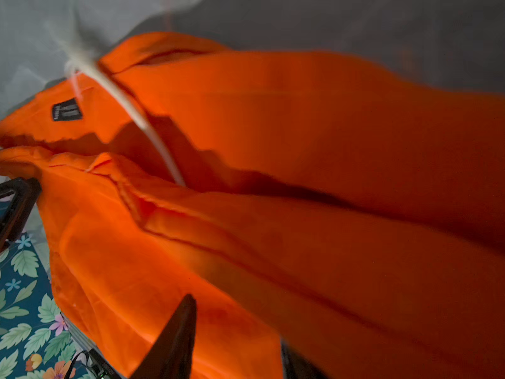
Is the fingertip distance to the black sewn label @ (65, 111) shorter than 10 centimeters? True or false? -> false
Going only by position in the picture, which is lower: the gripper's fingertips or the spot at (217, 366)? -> the spot at (217, 366)
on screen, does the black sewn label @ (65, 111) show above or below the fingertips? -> above
